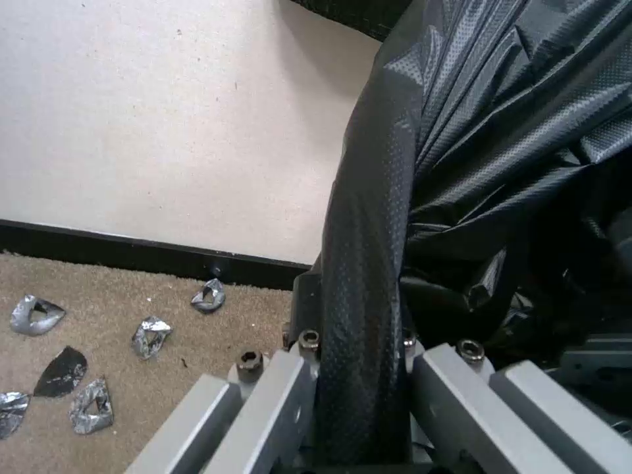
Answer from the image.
Query: By what amount is the spot at (143, 369) deeper than the spot at (426, 400)? Roughly is fine. Say it as you would aloud.
Result: Thirty-nine centimetres.
Query: In this picture, how far from the camera is the spot at (278, 246)? Roughly is fine. Say it as you would aloud.
Result: Sixty centimetres.
Query: Determine whether the spot at (390, 176) is positioned at a distance of less than 6 centimetres from the camera. Reply YES or NO.
Result: NO.
Query: How far off is the spot at (92, 197) from whoever took this picture? Roughly is fine. Say it as you would aloud.
Result: Fifty-one centimetres.
Query: Please tell me whether the spot at (187, 316) or the spot at (36, 404) is farther from the camera.
Result: The spot at (187, 316).
Query: From the spot at (390, 176), how far is the spot at (36, 404)? Roughly is fine. Say it as you would aloud.
Result: Fifty-three centimetres.
Query: What's the as-the-crow-flies distance from the spot at (143, 369) to the spot at (426, 400)? Roughly is fine. Say it as you would aloud.
Result: Fifty centimetres.
